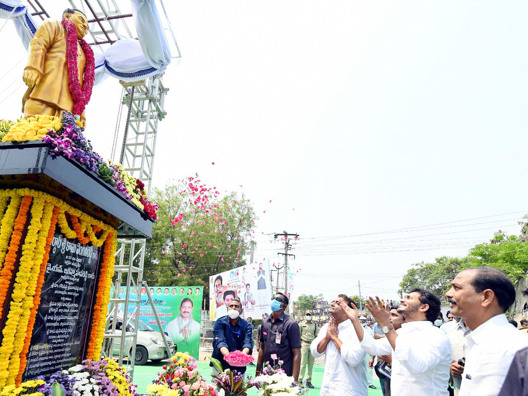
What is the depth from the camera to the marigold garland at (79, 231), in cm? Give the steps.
Edge pixels: (70, 215), (86, 243)
Actual span across the view ≈ 34.3 cm
Span in pixels = sqrt((86 - 70)^2 + (243 - 215)^2) = 32 px
Focal length ≈ 370 px
Depth = focal length * actual span / span in pixels = 370 * 34.3 / 32 = 396.6 cm
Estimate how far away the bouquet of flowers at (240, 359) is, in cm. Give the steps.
Edge pixels: (223, 356), (253, 360)
Actual span across the view ≈ 27.3 cm
Span in pixels = sqrt((253 - 223)^2 + (360 - 356)^2) = 30 px
Depth = focal length * actual span / span in pixels = 370 * 27.3 / 30 = 336.7 cm
